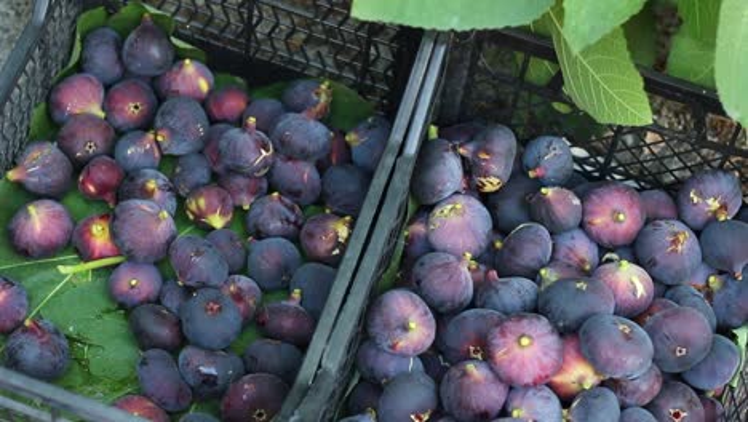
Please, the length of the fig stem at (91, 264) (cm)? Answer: ~4.5 cm
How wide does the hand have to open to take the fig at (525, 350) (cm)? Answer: ~4.7 cm
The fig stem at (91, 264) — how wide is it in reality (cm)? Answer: ~0.5 cm
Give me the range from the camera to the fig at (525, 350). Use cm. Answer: ~111.6 cm
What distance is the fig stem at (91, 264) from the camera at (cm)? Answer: ~122.6 cm
